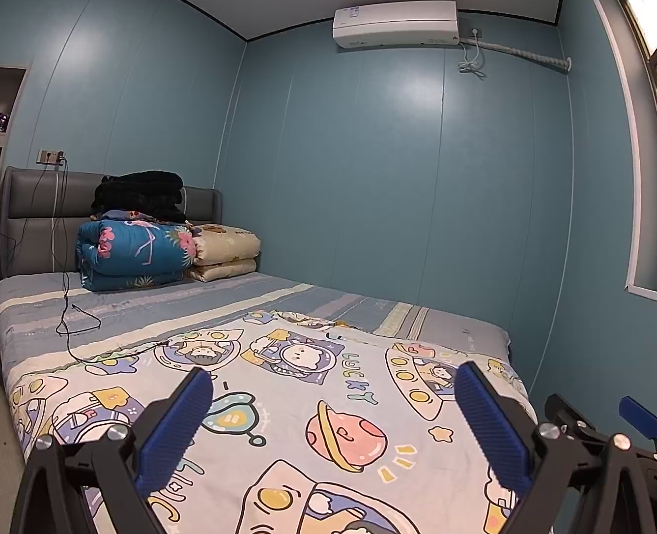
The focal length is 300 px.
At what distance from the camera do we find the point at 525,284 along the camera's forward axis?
1.48 meters

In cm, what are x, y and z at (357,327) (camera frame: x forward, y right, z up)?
(127.1, 12.4, -25.9)

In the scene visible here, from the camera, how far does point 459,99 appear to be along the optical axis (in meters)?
1.58

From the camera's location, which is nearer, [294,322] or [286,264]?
[294,322]

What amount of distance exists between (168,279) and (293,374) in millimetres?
1175

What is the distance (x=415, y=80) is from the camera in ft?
5.56

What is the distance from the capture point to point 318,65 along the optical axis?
2.01 metres

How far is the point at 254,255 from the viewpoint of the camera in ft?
7.20

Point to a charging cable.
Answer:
(65, 311)

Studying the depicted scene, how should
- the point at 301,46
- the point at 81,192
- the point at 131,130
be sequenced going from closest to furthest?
the point at 81,192 < the point at 131,130 < the point at 301,46

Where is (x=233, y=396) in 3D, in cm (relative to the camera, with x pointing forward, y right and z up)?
(57.6, -20.2, -27.0)

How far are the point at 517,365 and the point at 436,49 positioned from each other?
2156mm

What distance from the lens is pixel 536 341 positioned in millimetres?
1449

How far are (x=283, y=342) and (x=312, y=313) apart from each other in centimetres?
51.1

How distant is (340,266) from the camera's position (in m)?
2.02

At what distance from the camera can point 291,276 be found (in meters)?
2.19

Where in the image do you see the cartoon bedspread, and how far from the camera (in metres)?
(284,421), 0.520 metres

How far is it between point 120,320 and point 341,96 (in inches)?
77.21

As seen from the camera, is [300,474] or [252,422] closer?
[300,474]
